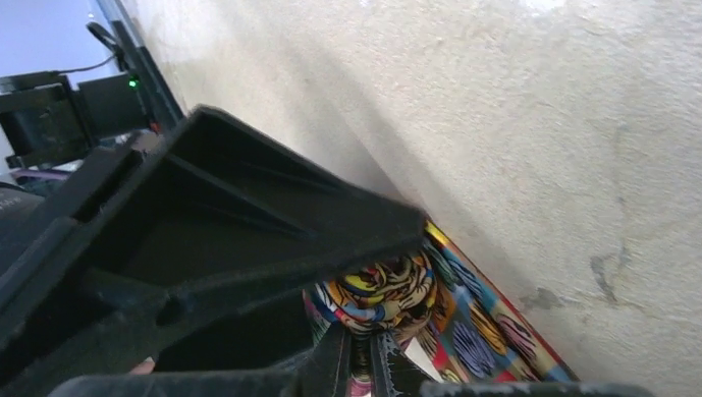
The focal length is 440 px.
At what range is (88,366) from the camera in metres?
0.09

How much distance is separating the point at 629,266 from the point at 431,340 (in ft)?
0.28

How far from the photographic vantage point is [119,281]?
0.10 meters

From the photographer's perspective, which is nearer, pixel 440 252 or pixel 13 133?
pixel 440 252

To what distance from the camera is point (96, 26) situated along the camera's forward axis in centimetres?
51.6

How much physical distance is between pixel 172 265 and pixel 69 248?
25 millimetres

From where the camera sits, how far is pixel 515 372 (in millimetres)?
128

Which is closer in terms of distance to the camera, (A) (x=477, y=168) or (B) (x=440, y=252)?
(A) (x=477, y=168)

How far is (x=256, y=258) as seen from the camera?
0.12 metres

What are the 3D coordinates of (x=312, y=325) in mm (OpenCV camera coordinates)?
(-14, 46, 159)

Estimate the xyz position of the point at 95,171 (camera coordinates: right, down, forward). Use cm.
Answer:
(-7.5, -0.8, 13.2)

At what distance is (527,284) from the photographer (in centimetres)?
11.9

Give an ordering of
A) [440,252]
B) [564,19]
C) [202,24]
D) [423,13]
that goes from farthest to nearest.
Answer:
[202,24], [440,252], [423,13], [564,19]

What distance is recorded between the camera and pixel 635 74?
0.08m

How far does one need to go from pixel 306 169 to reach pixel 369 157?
3.5cm

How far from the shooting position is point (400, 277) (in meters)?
0.14

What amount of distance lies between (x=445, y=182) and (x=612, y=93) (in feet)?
0.19

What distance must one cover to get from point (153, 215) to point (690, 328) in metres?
0.13

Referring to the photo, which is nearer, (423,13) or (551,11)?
(551,11)

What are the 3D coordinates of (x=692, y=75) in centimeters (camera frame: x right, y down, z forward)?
(5.7, -2.0, 7.1)

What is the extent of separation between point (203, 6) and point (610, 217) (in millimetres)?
263

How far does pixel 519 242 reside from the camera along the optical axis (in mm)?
117

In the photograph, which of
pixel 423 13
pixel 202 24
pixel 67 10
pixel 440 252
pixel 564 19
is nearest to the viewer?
pixel 564 19
